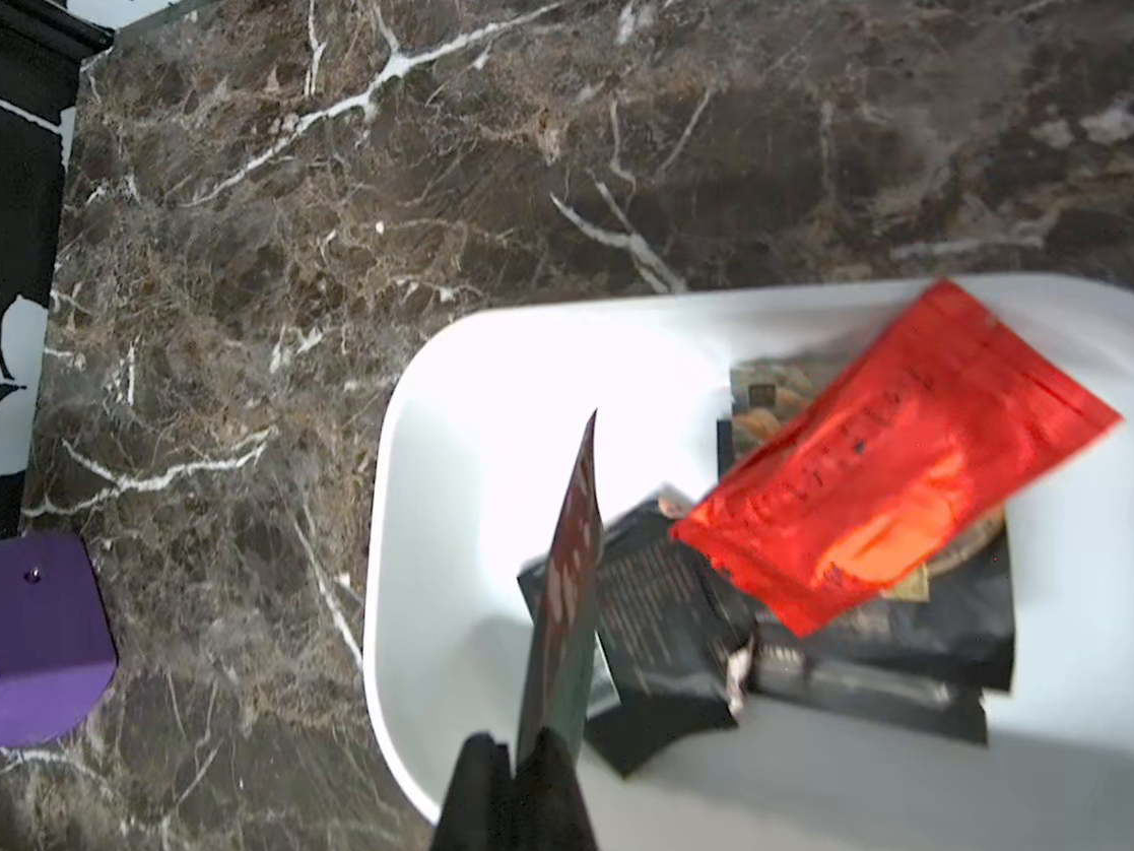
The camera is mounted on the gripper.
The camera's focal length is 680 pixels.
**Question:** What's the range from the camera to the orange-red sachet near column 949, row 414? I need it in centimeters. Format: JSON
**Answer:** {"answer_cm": 17.2}

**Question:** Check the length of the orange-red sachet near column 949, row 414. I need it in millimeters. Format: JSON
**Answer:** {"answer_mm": 101}

